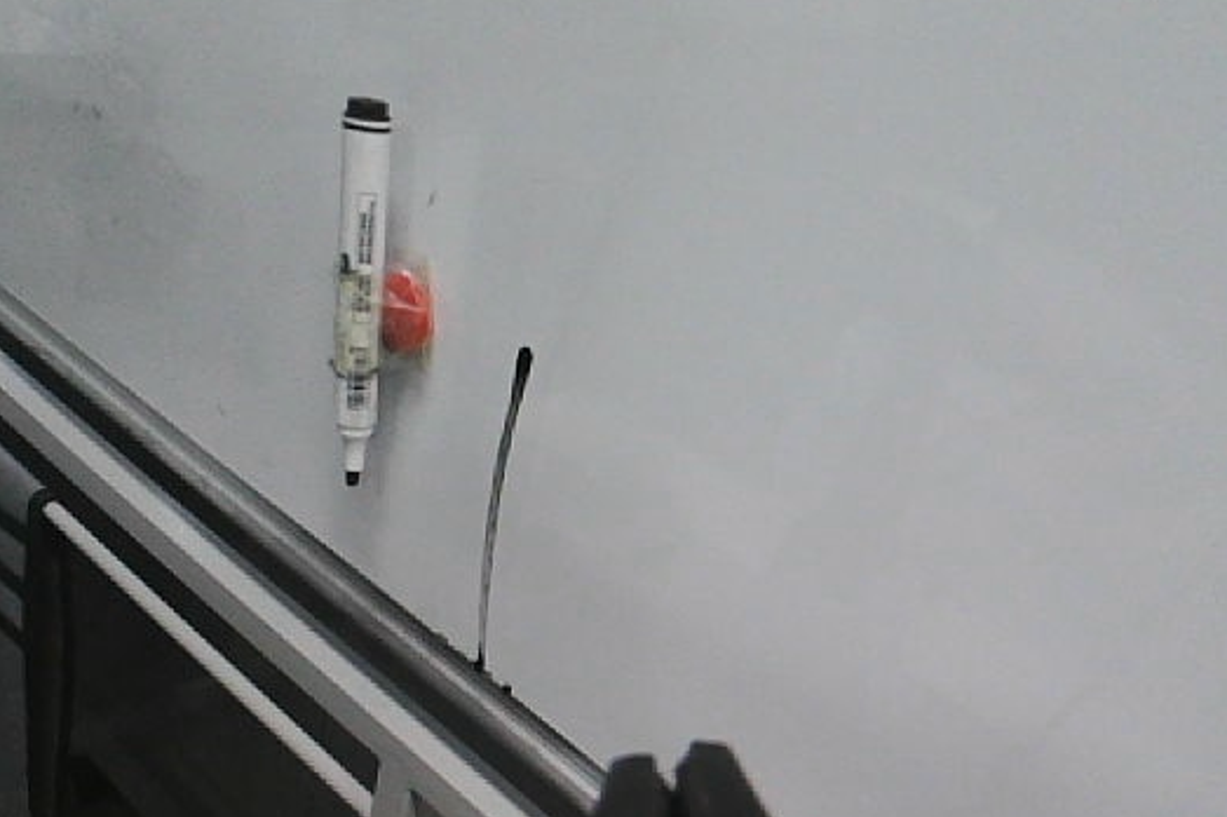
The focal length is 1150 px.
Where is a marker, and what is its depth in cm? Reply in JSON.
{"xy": [367, 118], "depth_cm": 36.5}
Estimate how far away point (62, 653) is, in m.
0.701
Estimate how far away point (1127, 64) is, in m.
0.246
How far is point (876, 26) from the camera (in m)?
0.278
